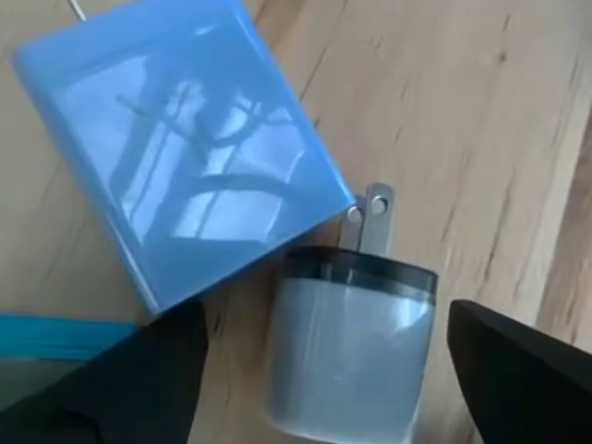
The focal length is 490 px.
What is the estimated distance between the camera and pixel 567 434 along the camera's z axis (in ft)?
0.225

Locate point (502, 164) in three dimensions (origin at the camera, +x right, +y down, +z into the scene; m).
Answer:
(0.057, -0.016, 0.135)

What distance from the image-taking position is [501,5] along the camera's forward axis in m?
0.145

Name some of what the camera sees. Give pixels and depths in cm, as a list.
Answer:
- blue charger (182, 131): 9.1 cm

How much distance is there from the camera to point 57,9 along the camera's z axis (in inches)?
4.63

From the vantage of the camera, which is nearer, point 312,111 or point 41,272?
point 41,272

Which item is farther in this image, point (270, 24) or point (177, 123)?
point (270, 24)

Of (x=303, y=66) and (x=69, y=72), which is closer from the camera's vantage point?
(x=69, y=72)

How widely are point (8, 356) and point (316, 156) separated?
7.0 cm

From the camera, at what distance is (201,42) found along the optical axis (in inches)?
3.76

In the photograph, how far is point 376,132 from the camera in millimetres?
129

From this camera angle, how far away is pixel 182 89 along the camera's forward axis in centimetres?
9.3

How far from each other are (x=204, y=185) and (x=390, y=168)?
5.6 cm

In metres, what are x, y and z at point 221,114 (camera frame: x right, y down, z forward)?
(-0.014, -0.021, 0.094)

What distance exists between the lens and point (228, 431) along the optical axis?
0.108m

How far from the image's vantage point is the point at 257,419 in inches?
4.31

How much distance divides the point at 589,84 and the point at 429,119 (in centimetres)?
5.5

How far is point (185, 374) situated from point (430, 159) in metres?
0.084
